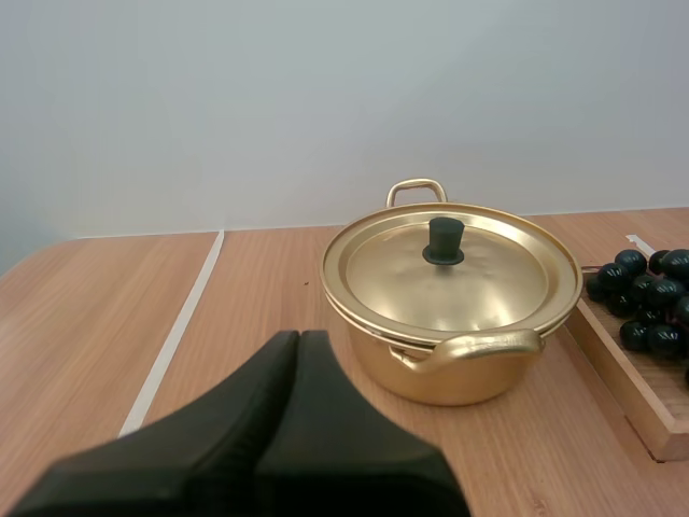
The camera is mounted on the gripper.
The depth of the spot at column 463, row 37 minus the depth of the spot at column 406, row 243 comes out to 9.0cm.
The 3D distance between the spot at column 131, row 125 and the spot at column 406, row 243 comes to 32.9cm.
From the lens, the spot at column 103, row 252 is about 48.0cm away.
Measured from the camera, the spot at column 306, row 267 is 43.0cm away.
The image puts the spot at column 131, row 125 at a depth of 44.0cm.
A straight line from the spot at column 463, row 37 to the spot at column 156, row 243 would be 40.2cm long.
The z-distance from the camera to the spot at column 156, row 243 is 49.2cm.
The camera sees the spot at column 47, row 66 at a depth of 40.7cm.
